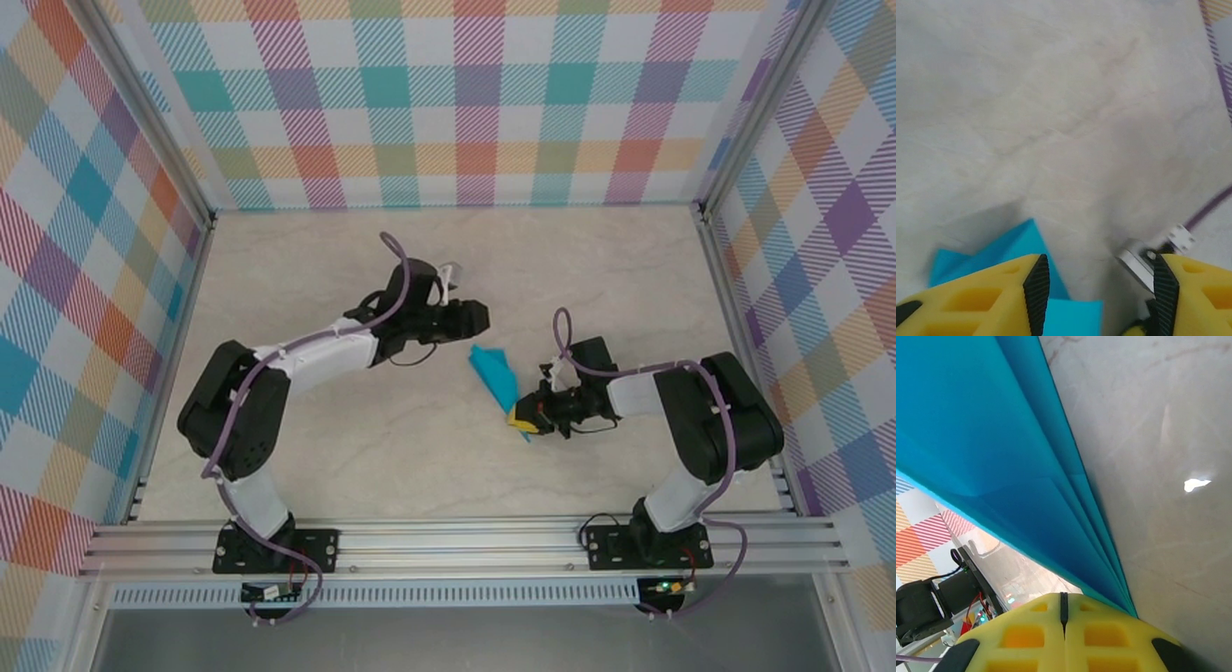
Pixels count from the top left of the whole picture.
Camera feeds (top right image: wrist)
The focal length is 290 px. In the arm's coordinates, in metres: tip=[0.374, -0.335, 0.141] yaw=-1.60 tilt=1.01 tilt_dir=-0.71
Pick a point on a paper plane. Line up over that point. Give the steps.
Paper plane: pixel (1003, 253)
Going straight down, the gripper lands at: (955, 254)
Error right in the image ≈ 0.018 m
Error up in the image ≈ 0.002 m
Image right, in the arm's axes = (cos(yaw), sin(yaw)) = (cos(-1.60), sin(-1.60)) = (-0.029, -1.000)
Image up, in the arm's axes = (-sin(yaw), cos(yaw)) = (1.000, -0.029)
Move = error right × image right + error up × image up = 0.018 × (-0.029, -1.000) + 0.002 × (1.000, -0.029) = (0.001, -0.018) m
Target = tip + move = (0.374, -0.335) + (0.001, -0.018) = (0.375, -0.353) m
Distance to move = √(0.001² + (-0.018)²) = 0.018 m
Already lined up (within 0.02 m)? 0.018 < 0.02, so yes
